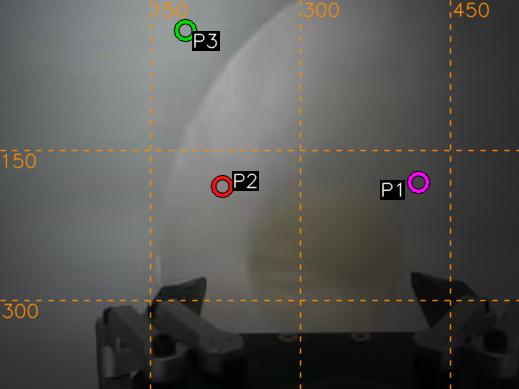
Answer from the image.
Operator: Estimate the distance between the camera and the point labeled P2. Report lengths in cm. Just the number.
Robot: 26.1
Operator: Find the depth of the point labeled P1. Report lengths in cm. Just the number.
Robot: 26.9
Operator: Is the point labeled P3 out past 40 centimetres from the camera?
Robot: No
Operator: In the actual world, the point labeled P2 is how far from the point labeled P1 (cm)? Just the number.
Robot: 10.6
